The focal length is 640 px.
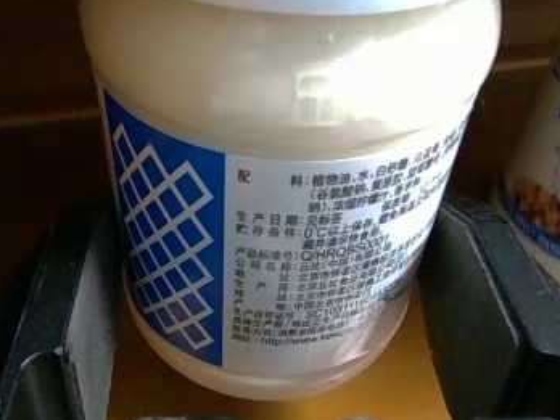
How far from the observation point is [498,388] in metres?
0.079

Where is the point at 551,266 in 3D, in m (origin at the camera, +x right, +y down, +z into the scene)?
(0.067, 0.014, 0.162)

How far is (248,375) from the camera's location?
0.335 feet

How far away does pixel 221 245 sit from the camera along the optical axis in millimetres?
81

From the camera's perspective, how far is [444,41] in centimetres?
6.9

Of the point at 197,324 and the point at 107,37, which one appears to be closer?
the point at 107,37

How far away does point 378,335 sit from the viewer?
0.105 meters

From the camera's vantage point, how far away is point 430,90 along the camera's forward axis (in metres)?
0.070

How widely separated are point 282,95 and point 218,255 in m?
0.026

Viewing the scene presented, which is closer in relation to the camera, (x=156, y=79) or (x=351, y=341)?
(x=156, y=79)

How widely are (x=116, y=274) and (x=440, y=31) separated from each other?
6.6cm

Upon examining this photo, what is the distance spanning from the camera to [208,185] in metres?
0.075

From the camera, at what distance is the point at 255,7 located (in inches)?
2.36

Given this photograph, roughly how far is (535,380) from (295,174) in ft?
0.119

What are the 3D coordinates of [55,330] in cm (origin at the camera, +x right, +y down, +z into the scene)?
(-2.6, 1.4, 7.2)

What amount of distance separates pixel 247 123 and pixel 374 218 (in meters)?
0.022

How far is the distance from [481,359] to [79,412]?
0.051m

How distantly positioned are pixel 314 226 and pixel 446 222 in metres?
0.030

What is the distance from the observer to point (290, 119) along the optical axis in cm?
6.7

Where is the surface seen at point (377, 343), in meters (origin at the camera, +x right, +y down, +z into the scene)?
(0.016, 0.022, 0.107)
